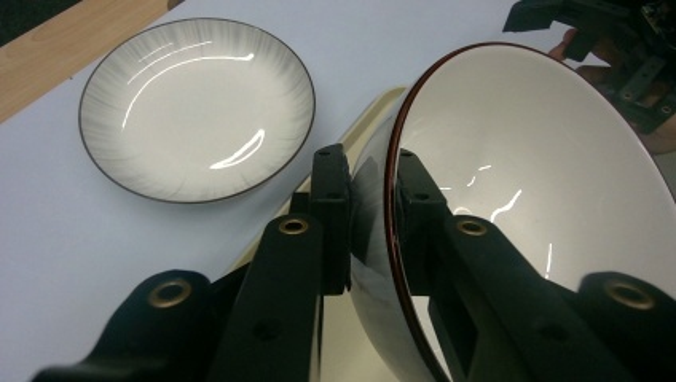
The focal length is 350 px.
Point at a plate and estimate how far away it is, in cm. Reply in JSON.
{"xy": [198, 102], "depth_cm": 30.7}
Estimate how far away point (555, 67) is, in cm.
10.8
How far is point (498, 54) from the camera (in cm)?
10.1
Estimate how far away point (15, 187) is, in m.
0.266
